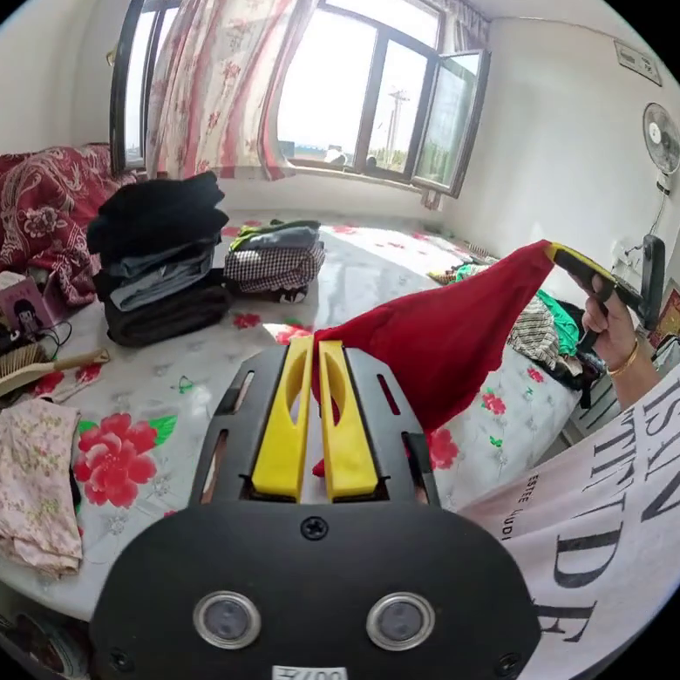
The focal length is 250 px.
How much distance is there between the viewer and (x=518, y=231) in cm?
174.4

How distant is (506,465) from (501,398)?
0.226 m

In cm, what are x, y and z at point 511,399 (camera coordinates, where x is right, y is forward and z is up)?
(52.8, 63.8, -18.1)

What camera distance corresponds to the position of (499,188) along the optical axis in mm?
1746

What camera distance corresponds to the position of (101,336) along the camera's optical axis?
0.511 metres

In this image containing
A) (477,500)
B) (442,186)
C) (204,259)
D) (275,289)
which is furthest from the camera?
(442,186)

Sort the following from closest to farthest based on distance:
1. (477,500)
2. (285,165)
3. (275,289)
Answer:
(477,500), (275,289), (285,165)

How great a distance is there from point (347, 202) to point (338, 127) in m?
0.737

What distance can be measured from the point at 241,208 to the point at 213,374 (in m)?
1.568

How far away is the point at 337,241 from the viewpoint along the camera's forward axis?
4.753ft

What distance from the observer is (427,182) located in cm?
198.6

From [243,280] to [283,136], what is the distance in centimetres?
170.3

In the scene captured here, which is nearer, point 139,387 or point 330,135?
point 139,387

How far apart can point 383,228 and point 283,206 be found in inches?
32.87

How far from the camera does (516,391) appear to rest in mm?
670

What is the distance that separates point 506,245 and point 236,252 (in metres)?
2.312

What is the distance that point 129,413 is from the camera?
0.386 m

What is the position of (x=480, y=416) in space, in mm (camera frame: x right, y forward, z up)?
(374, 573, -199)

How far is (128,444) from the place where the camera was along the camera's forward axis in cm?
34.0

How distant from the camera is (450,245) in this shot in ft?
6.624

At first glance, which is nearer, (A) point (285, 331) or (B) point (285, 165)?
(A) point (285, 331)

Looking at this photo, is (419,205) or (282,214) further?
(419,205)

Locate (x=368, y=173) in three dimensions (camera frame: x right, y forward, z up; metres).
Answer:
(0.284, 1.937, 1.510)
